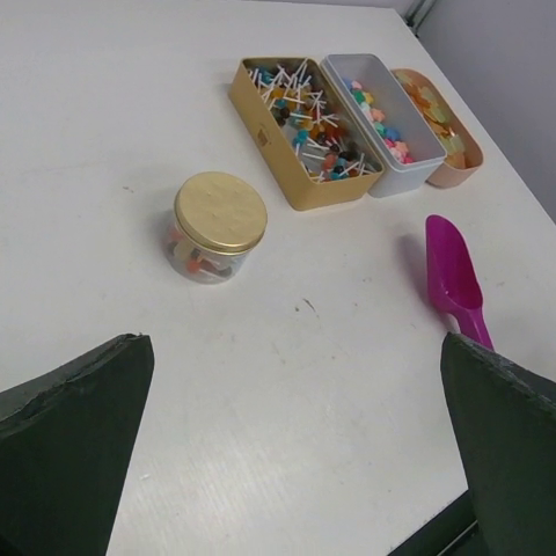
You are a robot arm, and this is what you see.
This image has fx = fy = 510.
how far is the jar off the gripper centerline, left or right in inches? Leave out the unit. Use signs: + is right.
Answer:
-2.8
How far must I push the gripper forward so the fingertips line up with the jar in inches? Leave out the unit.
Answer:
9.4
